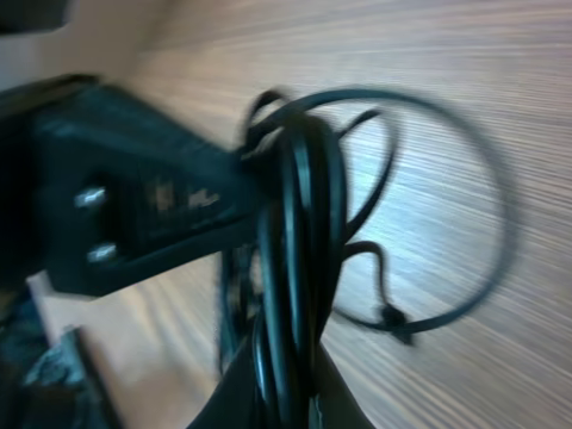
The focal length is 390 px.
Of the spot at pixel 150,113 and the spot at pixel 42,298, the shallower in depth is the spot at pixel 150,113.
Of the spot at pixel 84,88 and the spot at pixel 201,287, the shallower in depth is the spot at pixel 84,88.
Of the spot at pixel 142,42 and the spot at pixel 509,292, the shallower in depth is the spot at pixel 509,292.
Seen from the camera, the spot at pixel 493,339 lies at a depth of 22.2cm.
Straight-line distance, the spot at pixel 42,298 to the spot at pixel 150,113: 68.9cm.
The distance separating the spot at pixel 509,292 and the spot at pixel 142,42 is roughly 87.0cm.
